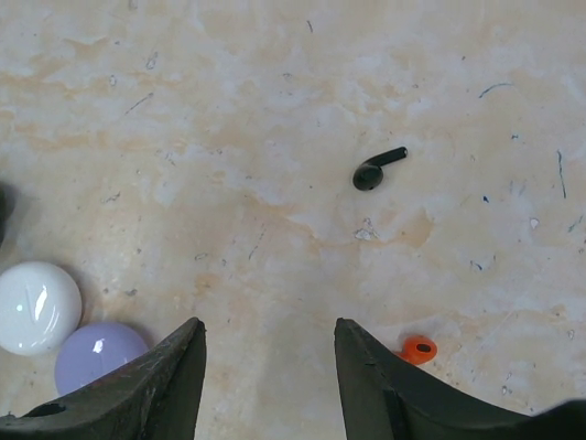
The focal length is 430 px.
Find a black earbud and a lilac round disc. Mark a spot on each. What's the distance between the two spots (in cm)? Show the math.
Black earbud: at (368, 175), depth ≈ 21.2 cm
Lilac round disc: at (99, 347), depth ≈ 21.2 cm
Difference in the image plane ≈ 15.7 cm
Depth difference = 21.2 - 21.2 = 0.0 cm
Straight-line distance = sqrt(difference in the image plane^2 + depth difference^2) = sqrt(15.7^2 + 0.0^2) = 15.7 cm
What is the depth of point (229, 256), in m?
0.228
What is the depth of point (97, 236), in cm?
23.8
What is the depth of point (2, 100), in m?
0.252
